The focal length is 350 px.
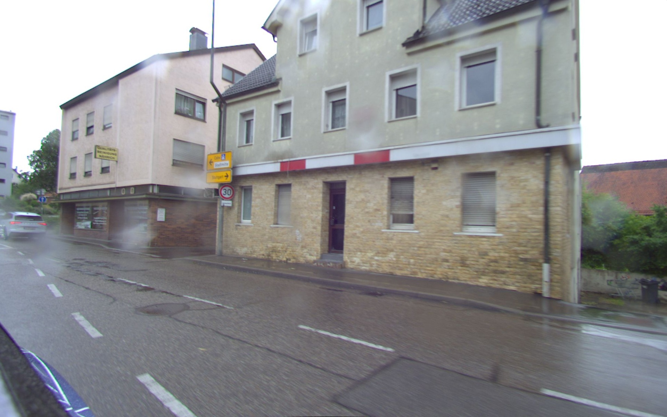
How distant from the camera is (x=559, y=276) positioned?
7.40 metres

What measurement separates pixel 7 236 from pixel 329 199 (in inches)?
747

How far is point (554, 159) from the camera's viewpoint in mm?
7561

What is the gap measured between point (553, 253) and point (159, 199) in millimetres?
17186

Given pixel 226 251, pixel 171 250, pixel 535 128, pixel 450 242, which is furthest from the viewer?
pixel 171 250

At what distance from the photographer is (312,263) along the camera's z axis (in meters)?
11.4

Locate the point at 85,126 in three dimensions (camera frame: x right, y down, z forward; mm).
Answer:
(-16692, -5417, 23871)

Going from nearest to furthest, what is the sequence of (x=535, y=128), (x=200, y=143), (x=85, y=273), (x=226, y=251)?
(x=535, y=128)
(x=85, y=273)
(x=226, y=251)
(x=200, y=143)

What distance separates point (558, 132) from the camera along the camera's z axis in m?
7.30

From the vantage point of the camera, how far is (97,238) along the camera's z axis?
22.1 m

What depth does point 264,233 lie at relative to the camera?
12.9m

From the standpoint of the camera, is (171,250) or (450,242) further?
(171,250)

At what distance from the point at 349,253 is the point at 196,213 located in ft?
40.5

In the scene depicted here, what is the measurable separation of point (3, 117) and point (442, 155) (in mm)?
81359

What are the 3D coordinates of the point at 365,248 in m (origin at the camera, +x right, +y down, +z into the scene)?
(1.11, 1.19, 10.31)

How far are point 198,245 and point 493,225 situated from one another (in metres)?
16.3

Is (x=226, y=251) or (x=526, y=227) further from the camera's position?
(x=226, y=251)

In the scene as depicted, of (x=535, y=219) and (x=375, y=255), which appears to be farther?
(x=375, y=255)

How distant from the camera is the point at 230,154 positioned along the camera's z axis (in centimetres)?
1337

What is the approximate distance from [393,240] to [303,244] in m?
3.32

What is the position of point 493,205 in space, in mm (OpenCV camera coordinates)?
(4019, -41, 8452)

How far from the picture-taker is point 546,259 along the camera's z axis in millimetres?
7574

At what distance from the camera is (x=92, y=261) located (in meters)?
12.2
